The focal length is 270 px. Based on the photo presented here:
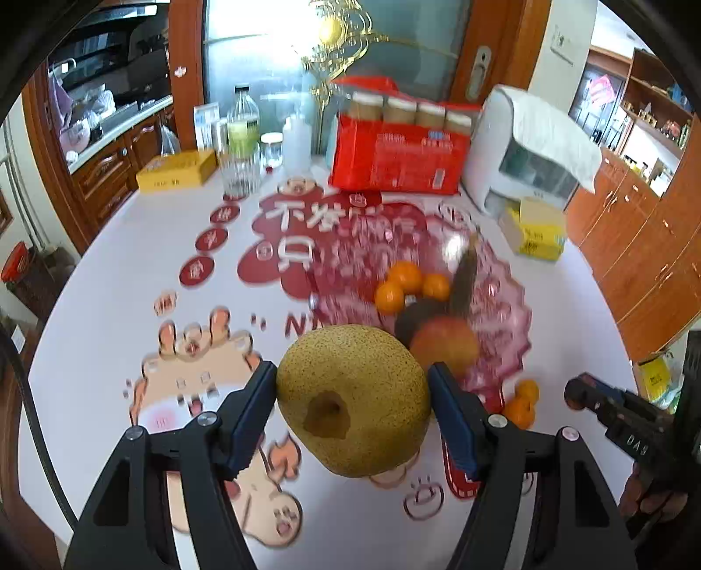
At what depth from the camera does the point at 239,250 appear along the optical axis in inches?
15.05

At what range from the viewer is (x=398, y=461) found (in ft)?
0.320

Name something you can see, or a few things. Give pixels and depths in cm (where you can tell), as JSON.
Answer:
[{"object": "brown speckled pear", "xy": [353, 401], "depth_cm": 9.4}, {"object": "pink glass fruit bowl", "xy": [500, 316]}, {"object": "yellow box", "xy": [178, 171], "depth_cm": 44.7}]

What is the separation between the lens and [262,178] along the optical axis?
0.518 m

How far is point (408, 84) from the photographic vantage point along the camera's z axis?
1.564ft

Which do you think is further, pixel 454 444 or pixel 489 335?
pixel 489 335

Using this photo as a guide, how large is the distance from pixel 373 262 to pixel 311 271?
0.117 meters

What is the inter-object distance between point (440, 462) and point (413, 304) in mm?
180

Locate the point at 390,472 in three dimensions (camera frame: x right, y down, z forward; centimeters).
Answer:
(4.2, 17.5, 22.8)

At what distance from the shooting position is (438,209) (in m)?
0.518

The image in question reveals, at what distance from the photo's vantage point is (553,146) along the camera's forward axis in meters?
0.348

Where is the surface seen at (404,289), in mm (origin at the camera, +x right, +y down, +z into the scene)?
(71, -10, 337)

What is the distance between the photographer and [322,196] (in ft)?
1.612

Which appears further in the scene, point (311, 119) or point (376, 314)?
point (311, 119)

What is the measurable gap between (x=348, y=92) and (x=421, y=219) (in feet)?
0.850

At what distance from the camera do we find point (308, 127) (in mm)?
474

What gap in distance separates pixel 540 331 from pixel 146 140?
1992 mm

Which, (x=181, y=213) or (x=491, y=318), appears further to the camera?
(x=181, y=213)
